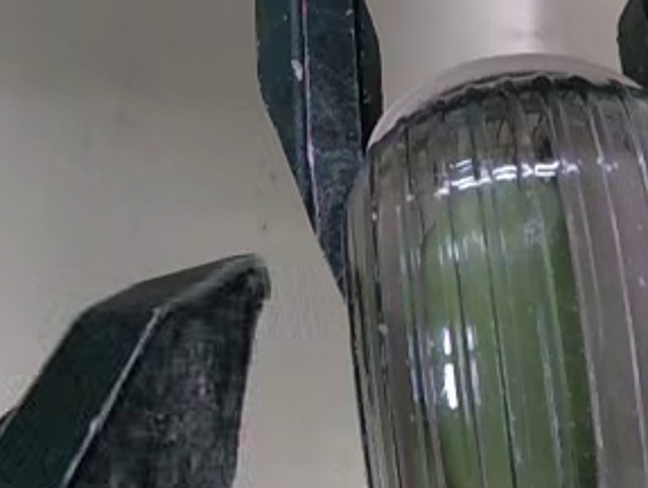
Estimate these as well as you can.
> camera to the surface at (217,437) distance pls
It's 0.091m away.
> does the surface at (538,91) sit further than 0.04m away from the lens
yes
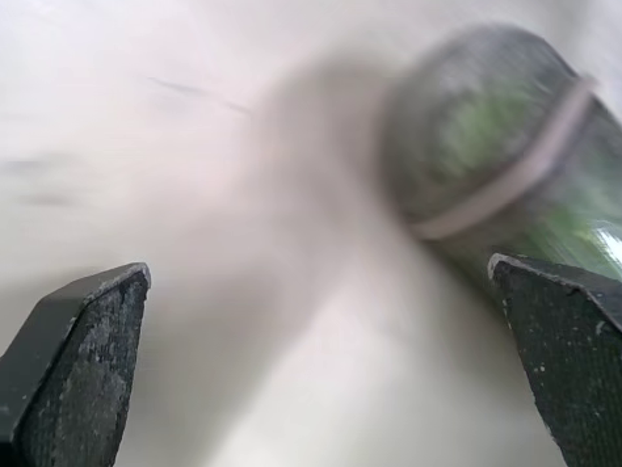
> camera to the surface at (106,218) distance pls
It's 0.104m away.
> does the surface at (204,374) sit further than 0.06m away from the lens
yes
